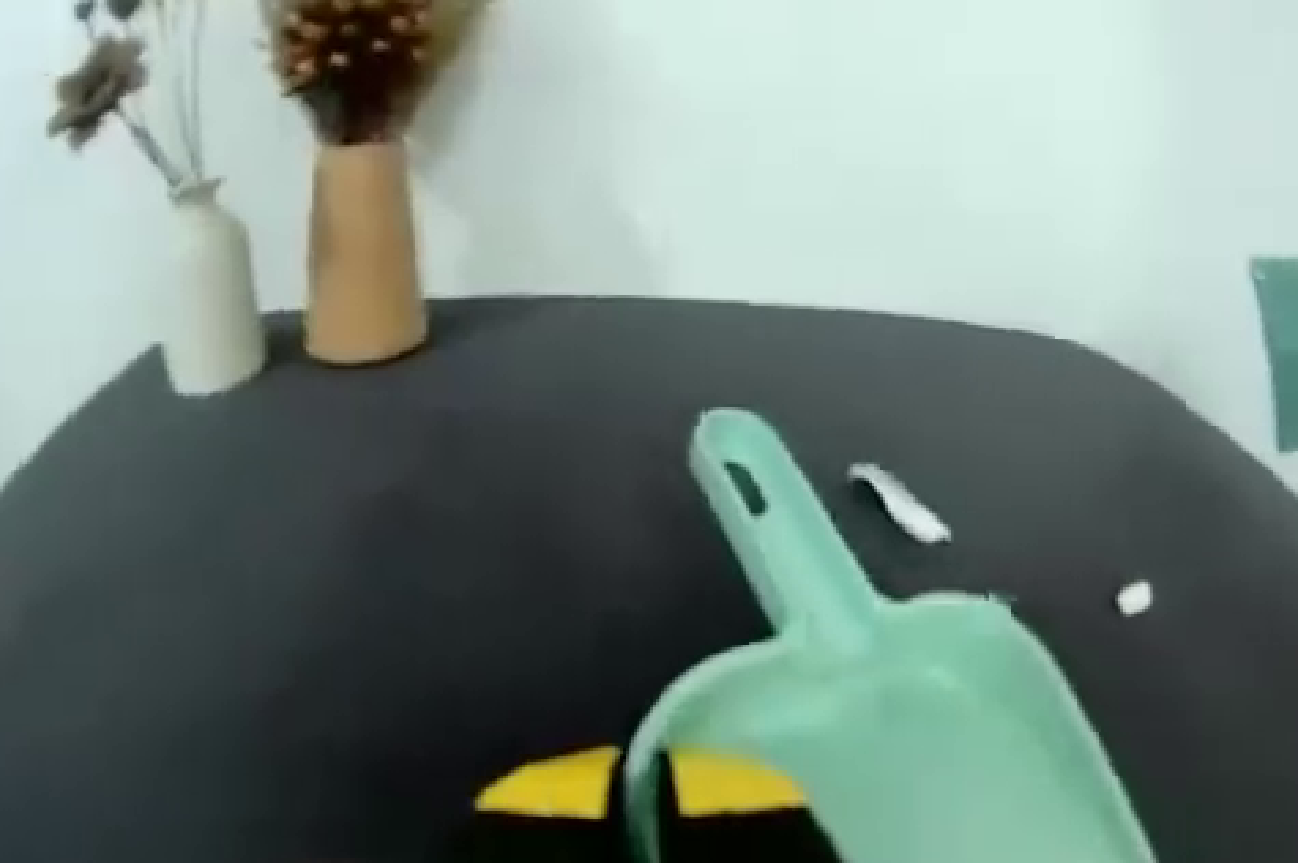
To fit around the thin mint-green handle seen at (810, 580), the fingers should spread 2.9 cm.
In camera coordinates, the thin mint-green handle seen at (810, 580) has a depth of 15.5 cm.
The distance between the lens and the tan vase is 30.7 cm.
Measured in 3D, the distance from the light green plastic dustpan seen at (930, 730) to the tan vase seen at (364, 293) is 35.3 cm.
